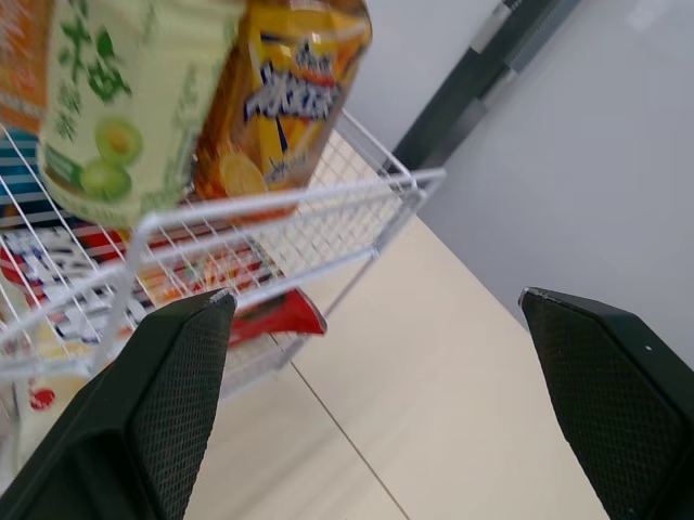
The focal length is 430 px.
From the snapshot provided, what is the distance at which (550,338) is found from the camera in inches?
3.61

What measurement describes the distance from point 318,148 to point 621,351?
17.7 cm

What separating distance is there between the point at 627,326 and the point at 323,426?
331 mm

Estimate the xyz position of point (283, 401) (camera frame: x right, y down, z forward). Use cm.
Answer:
(-5.4, 11.9, 36.4)

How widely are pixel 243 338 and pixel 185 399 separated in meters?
0.267

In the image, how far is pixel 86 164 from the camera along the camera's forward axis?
15.6 cm

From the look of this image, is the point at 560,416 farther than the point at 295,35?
No

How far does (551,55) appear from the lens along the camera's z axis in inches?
25.96

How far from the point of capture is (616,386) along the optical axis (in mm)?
69

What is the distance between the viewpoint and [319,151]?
0.728 ft

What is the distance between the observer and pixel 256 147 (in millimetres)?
199

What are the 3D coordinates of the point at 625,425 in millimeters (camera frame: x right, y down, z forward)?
(45, 26, 67)

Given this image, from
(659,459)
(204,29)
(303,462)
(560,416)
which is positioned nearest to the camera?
(659,459)

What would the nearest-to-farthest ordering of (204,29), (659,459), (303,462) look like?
(659,459) < (204,29) < (303,462)

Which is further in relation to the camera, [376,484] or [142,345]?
[376,484]

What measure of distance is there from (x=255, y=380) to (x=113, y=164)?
241 millimetres

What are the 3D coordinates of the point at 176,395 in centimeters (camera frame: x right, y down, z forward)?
(-2.8, 2.2, 6.9)

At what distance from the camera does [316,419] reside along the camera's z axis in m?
0.369

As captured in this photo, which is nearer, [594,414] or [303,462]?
[594,414]

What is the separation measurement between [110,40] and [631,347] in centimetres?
15.7

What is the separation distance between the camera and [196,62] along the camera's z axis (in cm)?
14.8

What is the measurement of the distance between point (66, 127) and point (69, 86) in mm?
16

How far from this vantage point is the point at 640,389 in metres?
0.064
